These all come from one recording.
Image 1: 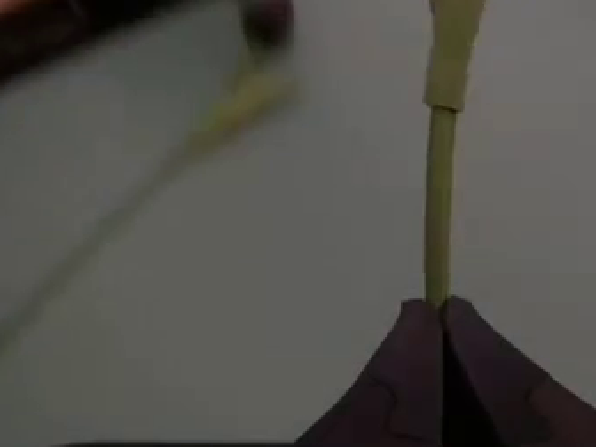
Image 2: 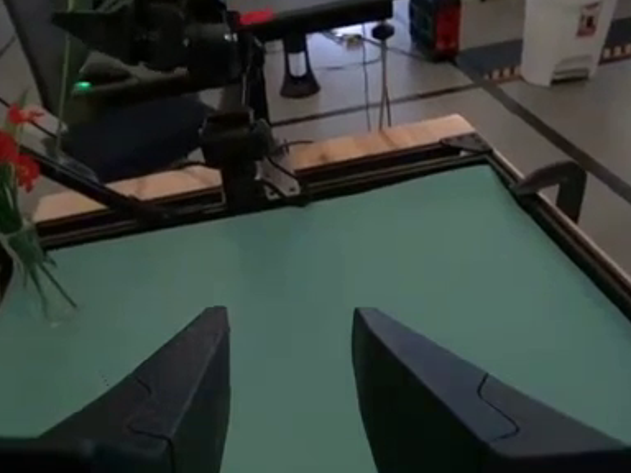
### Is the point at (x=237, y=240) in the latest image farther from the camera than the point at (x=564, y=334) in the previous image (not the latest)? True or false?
True.

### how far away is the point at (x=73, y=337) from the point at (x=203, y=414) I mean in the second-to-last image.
8.3 centimeters.

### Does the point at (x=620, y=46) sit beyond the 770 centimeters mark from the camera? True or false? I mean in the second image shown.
False.

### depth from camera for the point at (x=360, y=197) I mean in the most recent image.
78.9 centimeters.

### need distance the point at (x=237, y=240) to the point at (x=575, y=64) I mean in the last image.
279.1 centimeters.

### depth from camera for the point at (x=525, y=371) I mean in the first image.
7.2 centimeters.

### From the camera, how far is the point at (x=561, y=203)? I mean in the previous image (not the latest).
32.1 centimeters.

